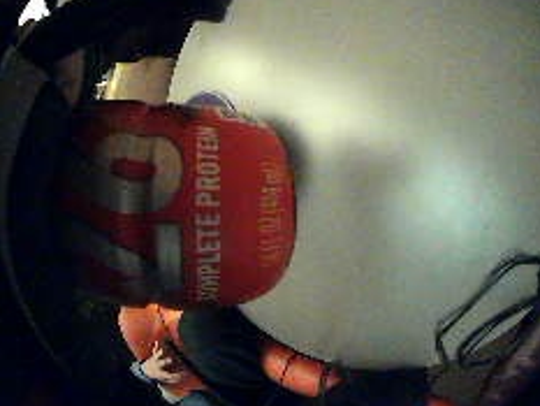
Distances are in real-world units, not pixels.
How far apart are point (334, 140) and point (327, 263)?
0.150 meters

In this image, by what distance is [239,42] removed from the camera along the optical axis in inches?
9.53

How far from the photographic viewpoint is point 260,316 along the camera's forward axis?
34.8 centimetres

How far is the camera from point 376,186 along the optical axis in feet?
0.501

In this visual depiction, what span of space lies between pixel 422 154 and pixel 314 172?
11.9 centimetres

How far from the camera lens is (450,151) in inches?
3.96

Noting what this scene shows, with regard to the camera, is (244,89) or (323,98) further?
(244,89)

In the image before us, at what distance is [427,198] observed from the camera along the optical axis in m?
0.124

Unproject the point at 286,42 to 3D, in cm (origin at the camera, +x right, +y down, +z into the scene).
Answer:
(1.4, -22.3, 18.1)

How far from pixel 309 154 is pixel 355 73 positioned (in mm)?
107

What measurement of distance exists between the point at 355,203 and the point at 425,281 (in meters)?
0.123

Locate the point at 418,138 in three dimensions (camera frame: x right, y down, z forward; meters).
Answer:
(0.134, -0.054, 0.116)

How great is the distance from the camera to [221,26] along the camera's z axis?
27.6 cm

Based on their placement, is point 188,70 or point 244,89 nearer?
point 244,89

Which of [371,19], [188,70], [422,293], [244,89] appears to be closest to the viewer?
[371,19]

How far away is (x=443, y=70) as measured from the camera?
0.257 feet

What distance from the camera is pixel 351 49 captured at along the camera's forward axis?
12.8 centimetres

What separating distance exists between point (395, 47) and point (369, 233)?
0.199 metres

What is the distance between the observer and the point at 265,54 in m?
0.209

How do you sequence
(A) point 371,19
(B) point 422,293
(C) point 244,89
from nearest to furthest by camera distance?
(A) point 371,19
(B) point 422,293
(C) point 244,89

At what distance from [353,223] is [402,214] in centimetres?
5.3

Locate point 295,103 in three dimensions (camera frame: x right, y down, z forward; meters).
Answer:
(0.029, -0.124, 0.194)

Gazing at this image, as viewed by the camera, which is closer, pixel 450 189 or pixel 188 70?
pixel 450 189
